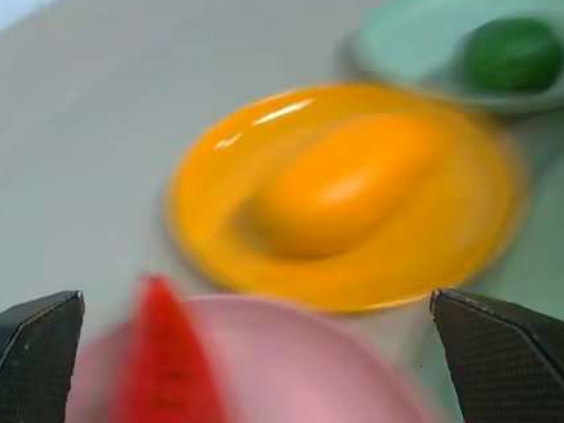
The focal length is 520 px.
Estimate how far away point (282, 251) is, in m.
0.284
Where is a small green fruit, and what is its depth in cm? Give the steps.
Pixel: (510, 53)
Endpoints: (514, 17), (514, 92)
Apparent size = 92 - 17 = 75 px
Real size ≈ 5.0 cm
Depth = focal length · real size / apparent size = 520 · 5.0 / 75 = 34.7 cm
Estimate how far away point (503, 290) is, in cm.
25.7
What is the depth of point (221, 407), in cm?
21.6
